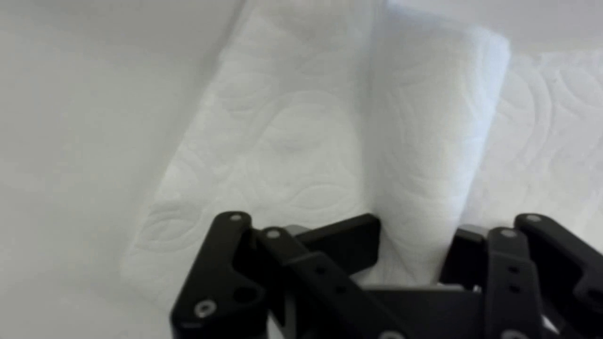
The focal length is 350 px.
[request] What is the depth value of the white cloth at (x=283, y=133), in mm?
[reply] about 159 mm
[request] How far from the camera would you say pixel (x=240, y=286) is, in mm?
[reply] about 90 mm
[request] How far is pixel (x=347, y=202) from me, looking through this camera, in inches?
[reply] about 6.2 in
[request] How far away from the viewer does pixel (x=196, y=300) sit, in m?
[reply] about 0.086 m
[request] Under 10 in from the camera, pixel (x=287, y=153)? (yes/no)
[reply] yes
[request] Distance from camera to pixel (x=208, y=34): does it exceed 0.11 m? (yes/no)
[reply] yes
